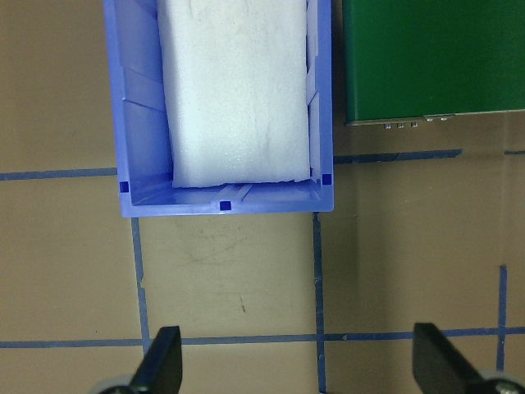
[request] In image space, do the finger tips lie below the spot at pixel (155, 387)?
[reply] No.
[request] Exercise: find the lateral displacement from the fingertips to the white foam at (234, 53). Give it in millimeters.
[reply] Left by 50 millimeters.
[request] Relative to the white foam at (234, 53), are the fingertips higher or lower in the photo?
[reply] Lower.
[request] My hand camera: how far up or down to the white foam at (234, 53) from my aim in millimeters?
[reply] Up by 191 millimeters.
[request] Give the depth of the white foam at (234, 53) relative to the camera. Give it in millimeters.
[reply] Roughly 438 millimeters.
